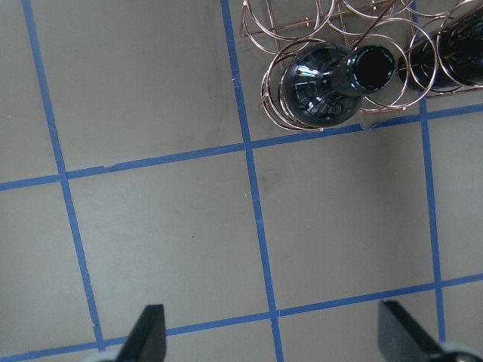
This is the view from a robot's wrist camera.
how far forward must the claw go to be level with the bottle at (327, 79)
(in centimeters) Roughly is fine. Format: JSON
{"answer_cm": 12}
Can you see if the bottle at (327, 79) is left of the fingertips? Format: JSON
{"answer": false}
